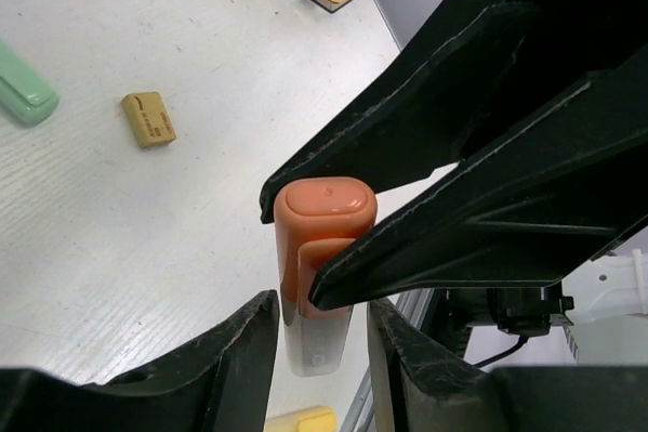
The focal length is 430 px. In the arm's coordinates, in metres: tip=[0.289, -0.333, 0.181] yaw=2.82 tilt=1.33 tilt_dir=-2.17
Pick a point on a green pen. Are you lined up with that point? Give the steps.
Green pen: at (26, 95)
Going straight down, the gripper lands at: (321, 301)
Offset right in the image ~ -0.080 m
Offset up in the image ~ 0.114 m
Image right, in the arm's axes = (cos(yaw), sin(yaw)) = (cos(2.82), sin(2.82)) = (-0.949, 0.316)
Image up, in the arm's axes = (-sin(yaw), cos(yaw)) = (-0.316, -0.949)
Move = offset right * image right + offset up * image up = -0.080 * (-0.949, 0.316) + 0.114 * (-0.316, -0.949) = (0.040, -0.133) m
New position = tip + move = (0.289, -0.333) + (0.040, -0.133) = (0.329, -0.466) m
Length of the move = sqrt(0.040**2 + (-0.133)**2) = 0.139 m
Lined up (within 0.02 m)? 0.139 >= 0.02, so no
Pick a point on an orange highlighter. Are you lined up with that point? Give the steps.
Orange highlighter: at (321, 214)
Going straight down, the gripper lands at: (321, 301)
Offset right in the image ~ -0.041 m
Offset up in the image ~ 0.007 m
Image right, in the arm's axes = (cos(yaw), sin(yaw)) = (cos(2.82), sin(2.82)) = (-0.949, 0.316)
Image up, in the arm's axes = (-sin(yaw), cos(yaw)) = (-0.316, -0.949)
Move = offset right * image right + offset up * image up = -0.041 * (-0.949, 0.316) + 0.007 * (-0.316, -0.949) = (0.037, -0.020) m
New position = tip + move = (0.289, -0.333) + (0.037, -0.020) = (0.326, -0.353) m
Length of the move = sqrt(0.037**2 + (-0.020)**2) = 0.042 m
Lined up (within 0.02 m)? 0.042 >= 0.02, so no
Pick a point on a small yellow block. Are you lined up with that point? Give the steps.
Small yellow block: at (144, 108)
Going straight down, the gripper lands at: (321, 301)
Offset right in the image ~ -0.021 m
Offset up in the image ~ 0.141 m
Image right, in the arm's axes = (cos(yaw), sin(yaw)) = (cos(2.82), sin(2.82)) = (-0.949, 0.316)
Image up, in the arm's axes = (-sin(yaw), cos(yaw)) = (-0.316, -0.949)
Move = offset right * image right + offset up * image up = -0.021 * (-0.949, 0.316) + 0.141 * (-0.316, -0.949) = (-0.025, -0.140) m
New position = tip + move = (0.289, -0.333) + (-0.025, -0.140) = (0.264, -0.473) m
Length of the move = sqrt((-0.025)**2 + (-0.140)**2) = 0.142 m
Lined up (within 0.02 m)? 0.142 >= 0.02, so no
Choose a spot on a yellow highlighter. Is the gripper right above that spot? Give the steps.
Yellow highlighter: at (300, 428)
Going straight down, the gripper lands at: (321, 301)
Offset right in the image ~ 0.132 m (as if seen from straight overhead; perspective puts the point's pixel left of the landing spot)
Offset up in the image ~ -0.056 m
Image right, in the arm's axes = (cos(yaw), sin(yaw)) = (cos(2.82), sin(2.82)) = (-0.949, 0.316)
Image up, in the arm's axes = (-sin(yaw), cos(yaw)) = (-0.316, -0.949)
Move = offset right * image right + offset up * image up = 0.132 * (-0.949, 0.316) + (-0.056) * (-0.316, -0.949) = (-0.108, 0.095) m
New position = tip + move = (0.289, -0.333) + (-0.108, 0.095) = (0.181, -0.238) m
Length of the move = sqrt((-0.108)**2 + 0.095**2) = 0.144 m
Lined up (within 0.02 m)? 0.144 >= 0.02, so no
